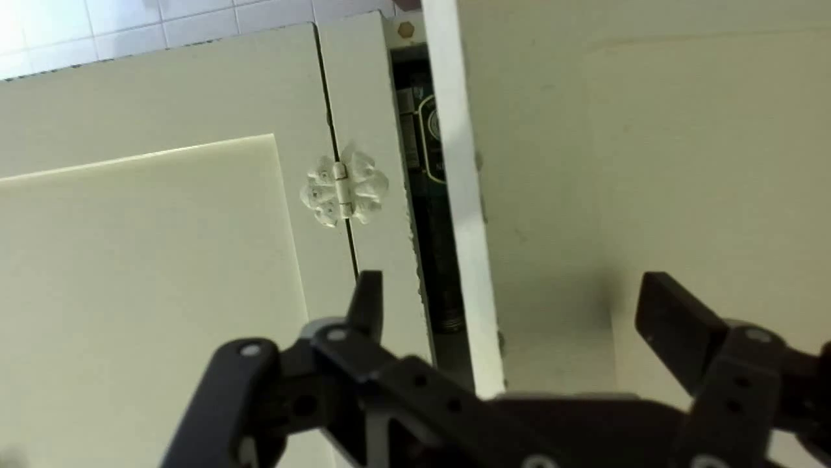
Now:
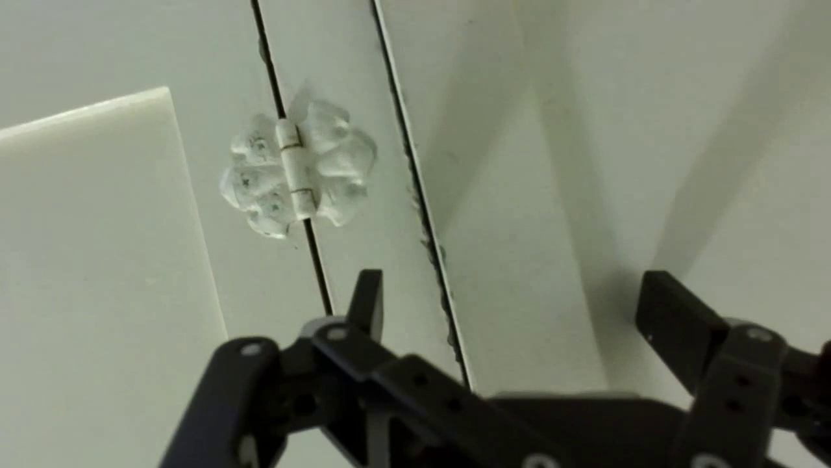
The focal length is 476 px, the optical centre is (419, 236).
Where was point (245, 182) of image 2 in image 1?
[314, 194]
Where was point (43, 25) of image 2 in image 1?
[203, 89]
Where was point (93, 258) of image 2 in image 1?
[226, 225]
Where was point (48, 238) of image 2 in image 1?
[201, 211]
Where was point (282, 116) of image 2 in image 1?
[337, 159]
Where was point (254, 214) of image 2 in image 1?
[318, 212]
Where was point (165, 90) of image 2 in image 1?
[271, 135]
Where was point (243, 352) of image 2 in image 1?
on the gripper
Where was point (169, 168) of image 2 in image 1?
[271, 180]
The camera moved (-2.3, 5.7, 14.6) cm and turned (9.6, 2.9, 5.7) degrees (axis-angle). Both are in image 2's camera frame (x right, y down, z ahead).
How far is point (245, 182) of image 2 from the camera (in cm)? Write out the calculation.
Match in image 1: (314, 194)
Lens distortion: small
Corrected for the turn = (314, 194) rotated by (-9.6, -2.9, -5.7) degrees = (289, 286)
Disparity in y = 286 − 182 = 104 px
Pixels from centre = 286 − 236 = 50 px
Depth = (focal length × move down − pixels from centre × move ahead) / disparity = (476 × 5.7 − 50 × 14.6) / 104 = (2713.2 − 730) / 104 = 1983.2 / 104 = 19.1 cm
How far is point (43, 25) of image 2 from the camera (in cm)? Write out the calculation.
Match in image 1: (203, 89)
Lens distortion: small
Corrected for the turn = (203, 89) rotated by (-9.6, -2.9, -5.7) degrees = (171, 193)
Disparity in y = 193 − 25 = 168 px
Pixels from centre = 193 − 236 = -43 px
Depth = (focal length × move down − pixels from centre × move ahead) / disparity = (476 × 5.7 − (-43) × 14.6) / 168 = (2713.2 − (-627.8)) / 168 = 3341 / 168 = 19.9 cm
